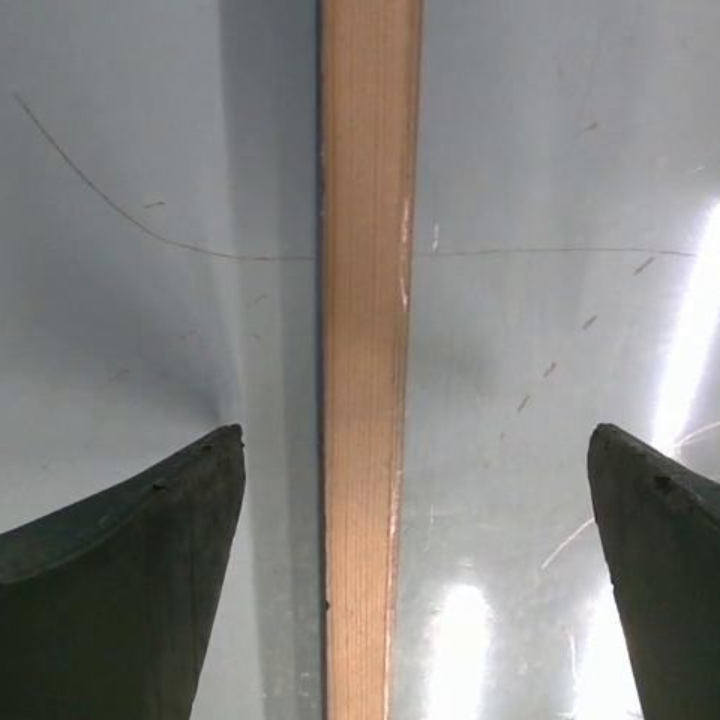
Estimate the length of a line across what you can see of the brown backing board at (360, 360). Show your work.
Actual size ≈ 2.0 cm
Edge pixels: (323, 360), (405, 360)
Size in pixels = 405 - 323 = 82 px
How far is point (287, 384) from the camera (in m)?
0.15
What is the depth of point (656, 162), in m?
0.15
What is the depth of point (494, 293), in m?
0.16
